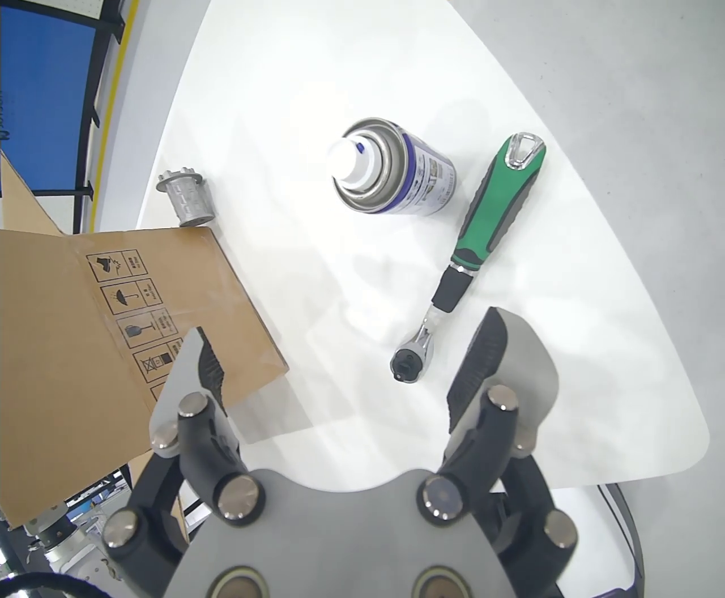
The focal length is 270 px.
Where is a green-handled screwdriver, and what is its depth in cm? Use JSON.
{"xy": [514, 169], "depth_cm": 16.2}
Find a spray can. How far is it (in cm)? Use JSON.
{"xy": [381, 169], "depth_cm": 13.1}
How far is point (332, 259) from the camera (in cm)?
28.9
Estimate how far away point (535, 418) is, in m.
0.079
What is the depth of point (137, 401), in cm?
24.2
